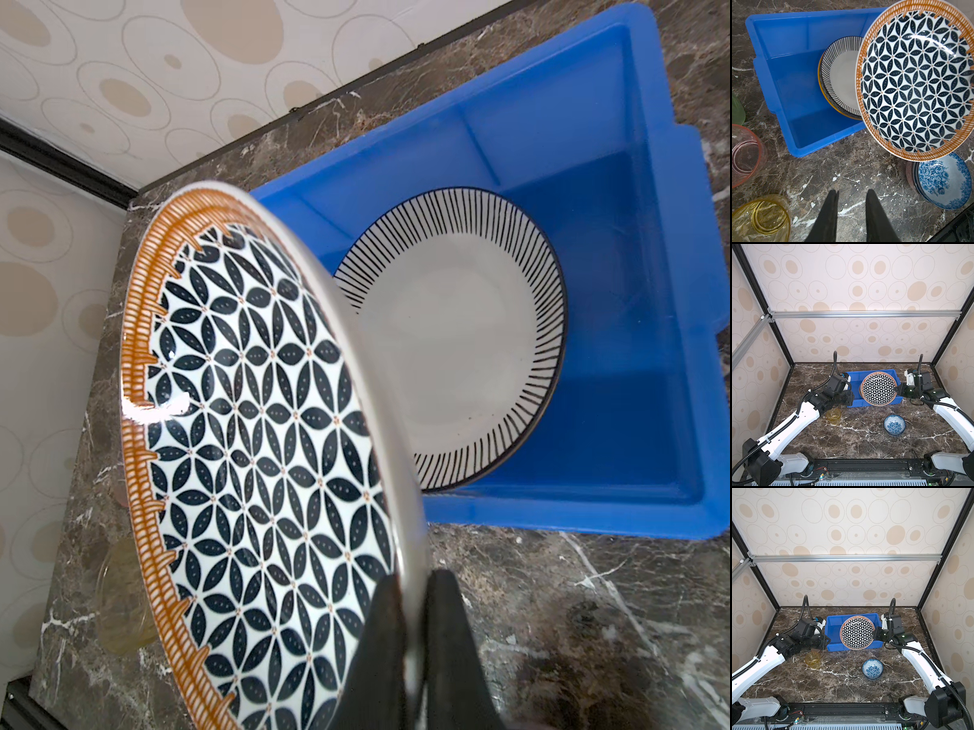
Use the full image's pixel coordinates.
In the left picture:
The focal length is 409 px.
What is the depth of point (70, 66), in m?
0.505
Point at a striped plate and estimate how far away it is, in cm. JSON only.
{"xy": [458, 341], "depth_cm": 30.3}
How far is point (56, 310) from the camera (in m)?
0.660
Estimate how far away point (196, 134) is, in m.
0.598
